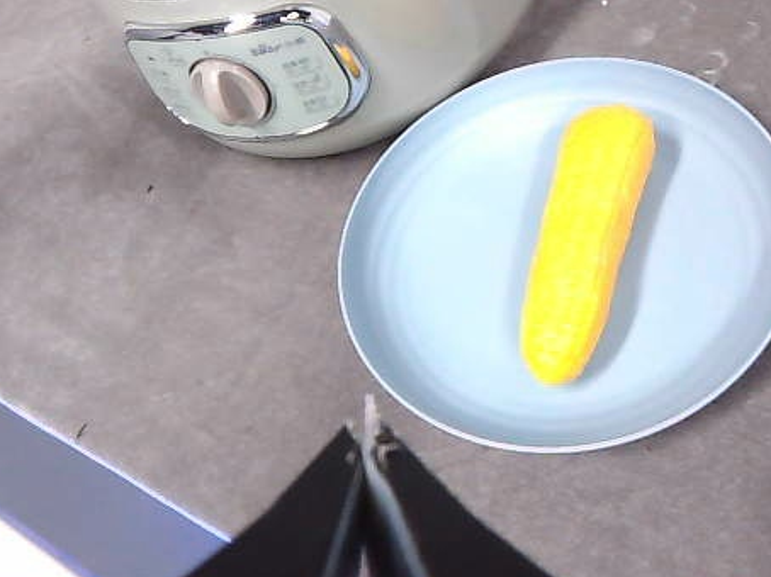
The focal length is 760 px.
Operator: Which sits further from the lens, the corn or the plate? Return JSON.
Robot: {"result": "plate"}
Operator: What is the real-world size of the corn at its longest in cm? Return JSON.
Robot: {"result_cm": 13.0}
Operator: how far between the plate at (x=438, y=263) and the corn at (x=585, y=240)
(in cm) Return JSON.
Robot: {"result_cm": 8.3}
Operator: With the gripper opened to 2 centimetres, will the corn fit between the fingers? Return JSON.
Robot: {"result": false}
